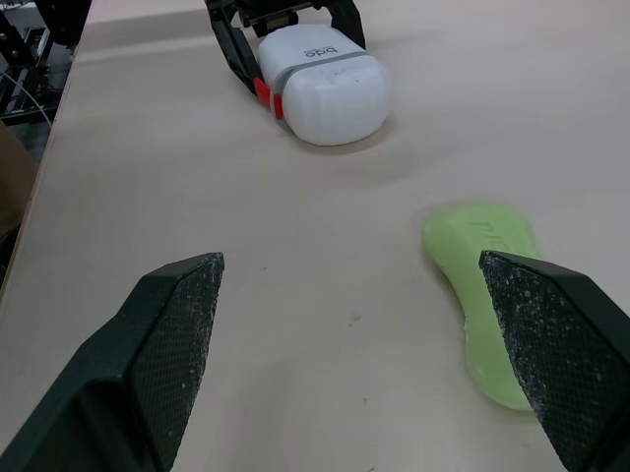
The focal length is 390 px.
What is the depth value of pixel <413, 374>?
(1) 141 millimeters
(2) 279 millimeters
(1) 141 millimeters
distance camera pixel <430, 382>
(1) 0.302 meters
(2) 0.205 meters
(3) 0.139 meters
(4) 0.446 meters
(3) 0.139 meters
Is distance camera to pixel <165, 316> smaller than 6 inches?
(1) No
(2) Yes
(2) Yes
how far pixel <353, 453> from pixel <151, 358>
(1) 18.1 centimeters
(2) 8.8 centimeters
(2) 8.8 centimeters
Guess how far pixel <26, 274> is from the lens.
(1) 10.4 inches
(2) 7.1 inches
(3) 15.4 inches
(2) 7.1 inches
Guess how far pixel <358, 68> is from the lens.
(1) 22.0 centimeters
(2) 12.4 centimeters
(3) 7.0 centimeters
(1) 22.0 centimeters
